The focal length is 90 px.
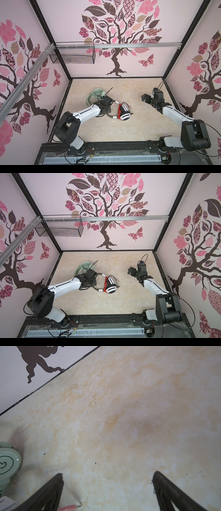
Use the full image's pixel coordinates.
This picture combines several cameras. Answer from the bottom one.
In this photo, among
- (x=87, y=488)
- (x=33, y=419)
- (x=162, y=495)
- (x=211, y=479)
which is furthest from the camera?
(x=33, y=419)

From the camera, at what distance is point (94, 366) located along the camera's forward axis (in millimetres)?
298

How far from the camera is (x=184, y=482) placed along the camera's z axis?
153 mm

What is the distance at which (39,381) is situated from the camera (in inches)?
16.83

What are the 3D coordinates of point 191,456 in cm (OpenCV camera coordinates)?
(13.1, 4.2, 15.7)

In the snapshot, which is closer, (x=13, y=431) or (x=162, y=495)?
(x=162, y=495)

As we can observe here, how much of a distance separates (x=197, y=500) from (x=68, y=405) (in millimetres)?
358

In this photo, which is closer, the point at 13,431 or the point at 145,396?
the point at 145,396

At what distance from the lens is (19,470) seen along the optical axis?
1.083 feet

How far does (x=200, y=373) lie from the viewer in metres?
0.176

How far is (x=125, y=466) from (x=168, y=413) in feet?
0.426

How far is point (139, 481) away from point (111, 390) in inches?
8.30

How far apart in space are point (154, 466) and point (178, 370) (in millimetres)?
190

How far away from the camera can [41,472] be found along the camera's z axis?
28.4 cm

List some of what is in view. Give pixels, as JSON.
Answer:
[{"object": "pink-sleeved jack plug", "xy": [71, 507]}]

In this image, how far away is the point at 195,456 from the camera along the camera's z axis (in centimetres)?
15.4

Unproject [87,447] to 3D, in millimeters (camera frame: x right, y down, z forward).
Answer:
(-59, 45, 239)

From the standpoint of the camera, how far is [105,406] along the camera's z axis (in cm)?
24.5
